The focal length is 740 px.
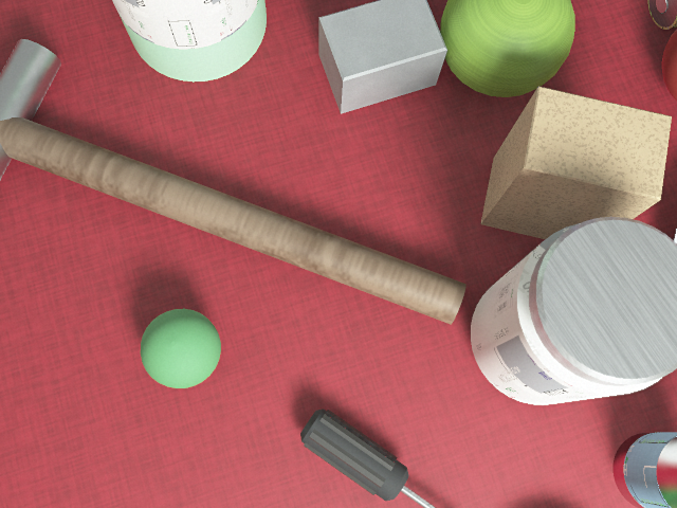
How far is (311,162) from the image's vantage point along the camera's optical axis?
0.449 m

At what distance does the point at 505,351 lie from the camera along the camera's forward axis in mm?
355

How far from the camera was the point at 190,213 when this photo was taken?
16.36 inches

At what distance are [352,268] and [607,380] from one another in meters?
0.157

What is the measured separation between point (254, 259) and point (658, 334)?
0.227 m

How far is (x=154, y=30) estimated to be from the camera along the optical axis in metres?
0.405

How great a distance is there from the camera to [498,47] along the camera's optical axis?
40.3 cm

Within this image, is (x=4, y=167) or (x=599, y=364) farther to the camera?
(x=4, y=167)

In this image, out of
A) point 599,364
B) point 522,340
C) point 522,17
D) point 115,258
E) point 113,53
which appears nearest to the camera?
point 599,364

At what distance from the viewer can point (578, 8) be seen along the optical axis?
0.480 metres

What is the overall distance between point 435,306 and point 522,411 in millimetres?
79

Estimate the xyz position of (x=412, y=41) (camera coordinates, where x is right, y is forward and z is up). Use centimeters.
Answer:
(4.2, 42.0, 12.1)

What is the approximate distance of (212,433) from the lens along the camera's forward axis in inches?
16.11

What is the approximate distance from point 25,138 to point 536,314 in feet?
0.986

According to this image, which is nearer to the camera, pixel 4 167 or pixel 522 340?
pixel 522 340

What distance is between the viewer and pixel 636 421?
41.7 cm

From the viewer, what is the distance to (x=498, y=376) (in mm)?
389

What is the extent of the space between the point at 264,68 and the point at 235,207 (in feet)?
0.341

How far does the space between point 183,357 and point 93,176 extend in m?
0.121

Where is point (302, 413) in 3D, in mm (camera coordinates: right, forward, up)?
(-20, 413, -89)

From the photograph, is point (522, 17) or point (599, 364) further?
point (522, 17)

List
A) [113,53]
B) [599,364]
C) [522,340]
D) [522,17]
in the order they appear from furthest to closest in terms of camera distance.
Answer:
[113,53], [522,17], [522,340], [599,364]

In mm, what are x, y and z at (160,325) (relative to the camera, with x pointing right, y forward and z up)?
(-93, 384, -37)
